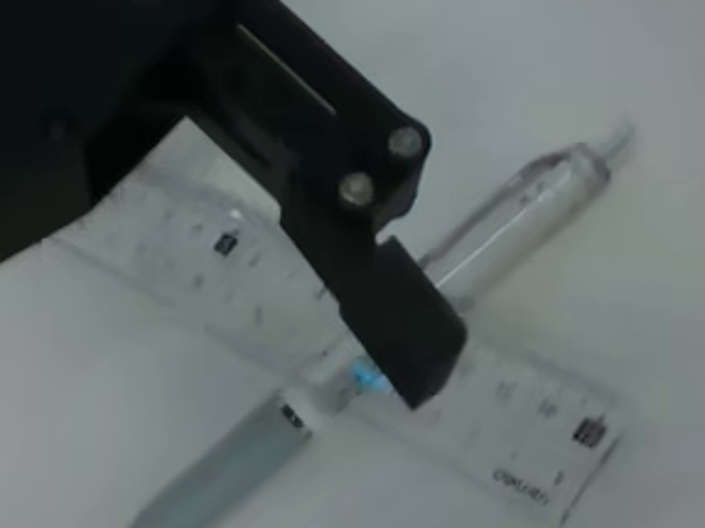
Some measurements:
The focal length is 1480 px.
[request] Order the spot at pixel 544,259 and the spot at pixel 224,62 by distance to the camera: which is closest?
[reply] the spot at pixel 224,62
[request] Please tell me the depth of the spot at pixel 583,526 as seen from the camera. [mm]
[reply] ~282 millimetres
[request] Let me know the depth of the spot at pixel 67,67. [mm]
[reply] ~180 millimetres
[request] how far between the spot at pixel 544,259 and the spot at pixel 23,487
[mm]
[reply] ~123 millimetres
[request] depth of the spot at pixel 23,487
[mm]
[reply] ~325 millimetres
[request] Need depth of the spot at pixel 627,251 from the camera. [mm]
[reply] ~305 millimetres
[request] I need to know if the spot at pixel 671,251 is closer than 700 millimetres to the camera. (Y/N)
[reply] Y
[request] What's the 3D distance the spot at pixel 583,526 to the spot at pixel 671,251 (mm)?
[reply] ~60 millimetres
